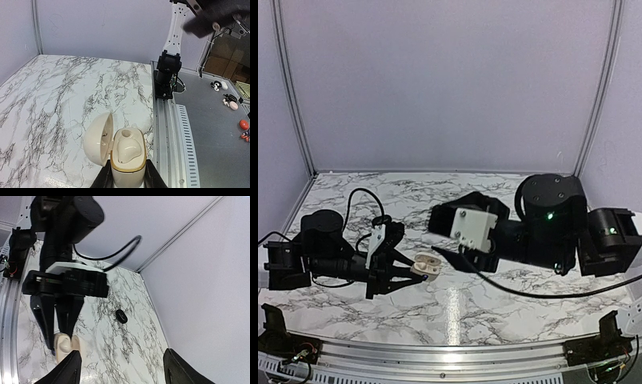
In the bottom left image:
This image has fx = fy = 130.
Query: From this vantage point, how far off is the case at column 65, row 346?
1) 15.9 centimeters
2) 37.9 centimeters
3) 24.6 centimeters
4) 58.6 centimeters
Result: 1
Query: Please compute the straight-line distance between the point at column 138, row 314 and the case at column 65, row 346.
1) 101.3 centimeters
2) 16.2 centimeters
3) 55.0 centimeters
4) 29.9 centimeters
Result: 3
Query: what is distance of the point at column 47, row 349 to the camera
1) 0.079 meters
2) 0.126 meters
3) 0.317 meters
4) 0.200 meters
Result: 3
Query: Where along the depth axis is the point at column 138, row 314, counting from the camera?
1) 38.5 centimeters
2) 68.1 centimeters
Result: 2
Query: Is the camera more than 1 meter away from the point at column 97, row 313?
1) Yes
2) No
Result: 2
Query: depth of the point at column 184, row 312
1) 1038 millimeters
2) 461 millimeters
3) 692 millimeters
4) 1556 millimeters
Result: 3
